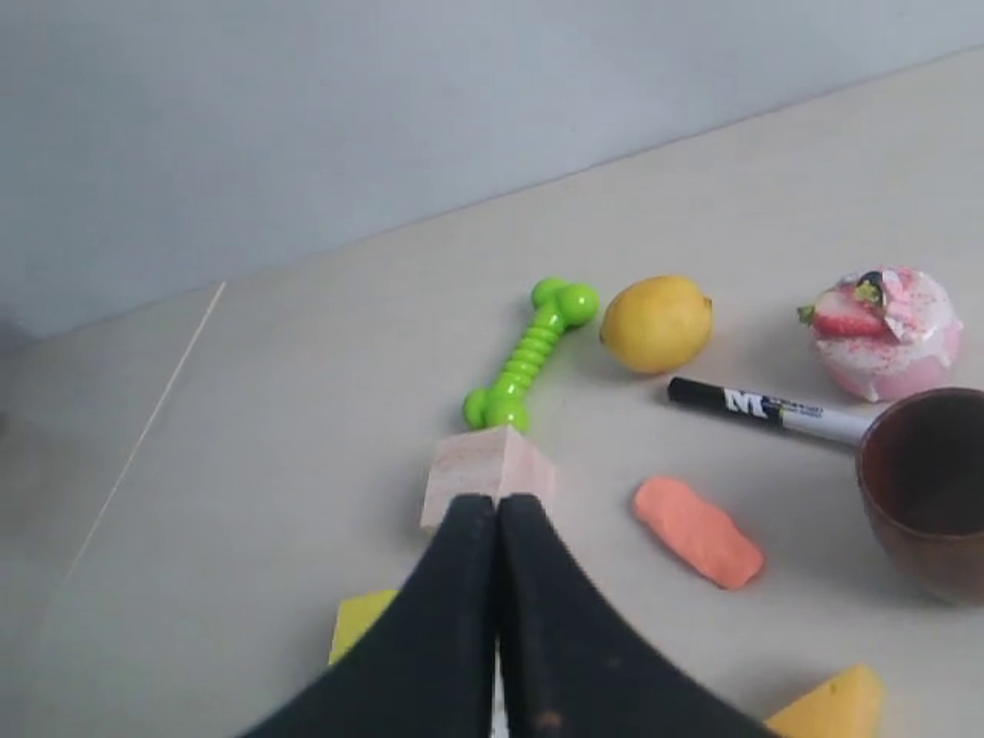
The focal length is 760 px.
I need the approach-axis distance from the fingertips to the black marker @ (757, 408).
28.7 cm along the approach axis.
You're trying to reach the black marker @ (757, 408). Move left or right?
Confirmed: right.
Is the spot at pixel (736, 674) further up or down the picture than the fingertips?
The spot at pixel (736, 674) is further down in the picture.
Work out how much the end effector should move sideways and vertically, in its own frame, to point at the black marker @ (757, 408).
Move the gripper 15.3 cm right and 11.4 cm down.
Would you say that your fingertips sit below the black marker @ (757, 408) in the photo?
Yes.
